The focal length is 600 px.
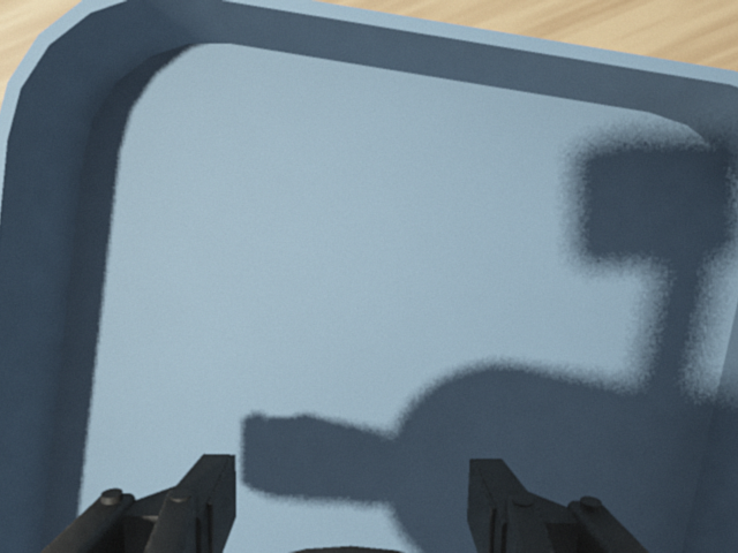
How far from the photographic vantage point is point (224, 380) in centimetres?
19.4

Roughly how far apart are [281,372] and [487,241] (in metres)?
0.078

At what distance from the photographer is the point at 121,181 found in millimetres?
187

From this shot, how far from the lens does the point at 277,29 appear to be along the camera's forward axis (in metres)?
0.160

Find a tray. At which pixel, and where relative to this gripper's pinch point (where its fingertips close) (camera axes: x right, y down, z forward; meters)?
(399, 280), offset (0.014, -0.055, 0.031)

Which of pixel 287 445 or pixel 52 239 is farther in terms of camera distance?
pixel 287 445

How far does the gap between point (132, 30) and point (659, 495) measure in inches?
8.47

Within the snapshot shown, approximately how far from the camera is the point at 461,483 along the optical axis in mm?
200

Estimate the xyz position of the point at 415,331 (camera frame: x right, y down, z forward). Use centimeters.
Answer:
(1.5, 1.8, 19.4)

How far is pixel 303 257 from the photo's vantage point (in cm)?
19.1

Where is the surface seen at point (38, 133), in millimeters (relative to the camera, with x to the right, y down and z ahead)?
(-87, -38, 157)

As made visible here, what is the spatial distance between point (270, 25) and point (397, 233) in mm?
71

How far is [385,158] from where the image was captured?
188 mm

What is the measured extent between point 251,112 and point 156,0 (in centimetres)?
4.6

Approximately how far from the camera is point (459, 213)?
19.0 centimetres

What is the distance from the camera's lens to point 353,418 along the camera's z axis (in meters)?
0.196
